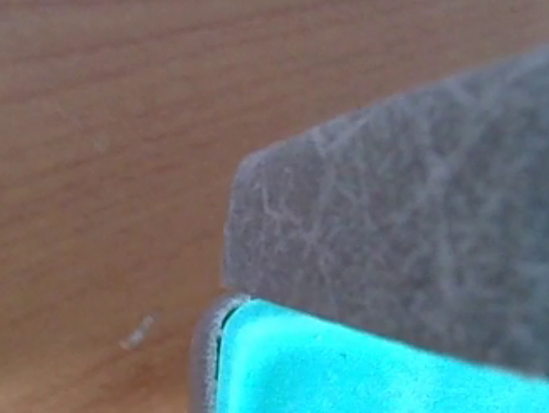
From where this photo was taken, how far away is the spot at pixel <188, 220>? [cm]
The depth is 15.8 cm.
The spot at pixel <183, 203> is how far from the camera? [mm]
Somewhere near 158 mm.
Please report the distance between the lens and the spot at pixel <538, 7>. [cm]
Approximately 23.1 cm.
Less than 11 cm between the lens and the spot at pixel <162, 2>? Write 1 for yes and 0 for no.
0
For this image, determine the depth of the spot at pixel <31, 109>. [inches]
The spot at pixel <31, 109> sits about 5.7 in away.
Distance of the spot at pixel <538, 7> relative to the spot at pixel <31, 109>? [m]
I get 0.169 m.
